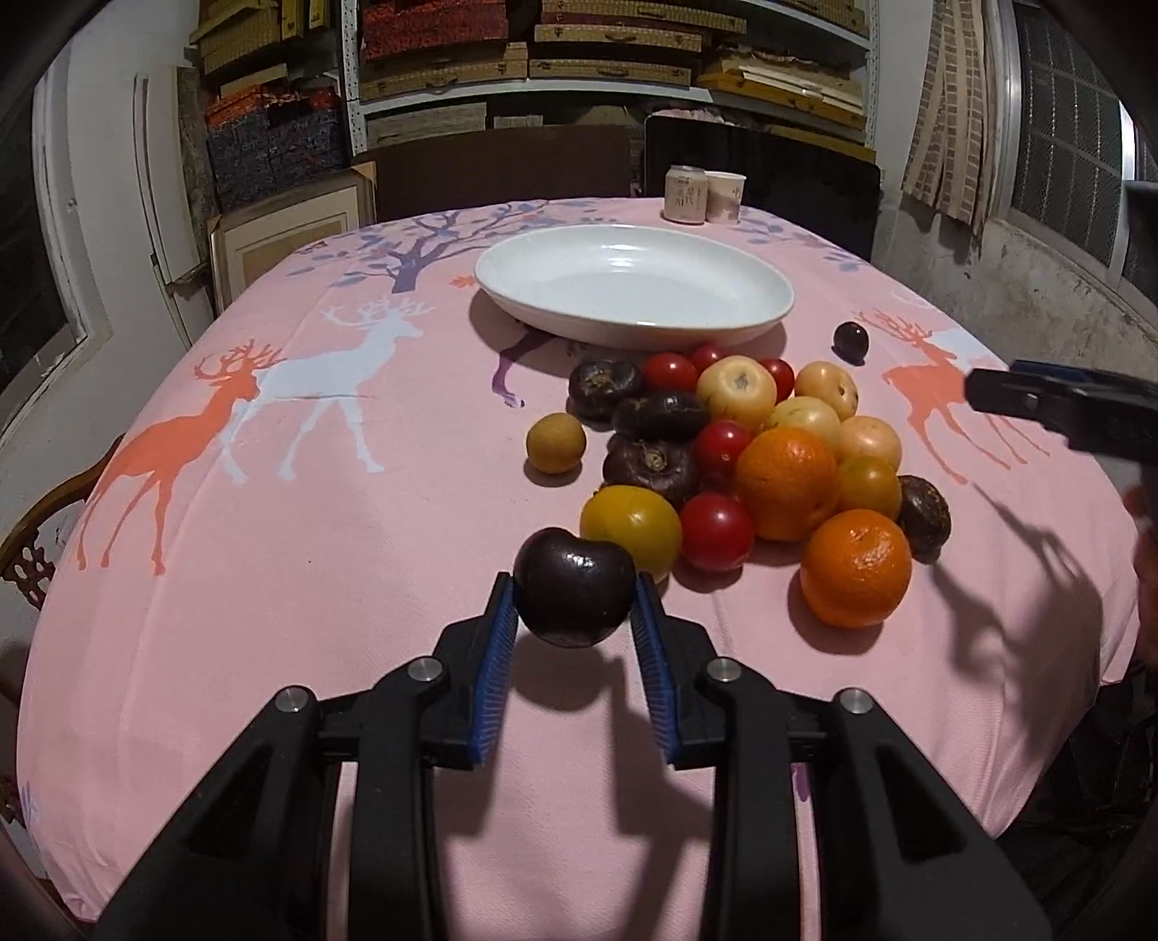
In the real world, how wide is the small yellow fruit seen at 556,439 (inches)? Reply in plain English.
The true width of the small yellow fruit seen at 556,439 is 1.1 in.
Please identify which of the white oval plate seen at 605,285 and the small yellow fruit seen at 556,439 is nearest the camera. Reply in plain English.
In the depth comparison of the white oval plate seen at 605,285 and the small yellow fruit seen at 556,439, the closer one is the small yellow fruit.
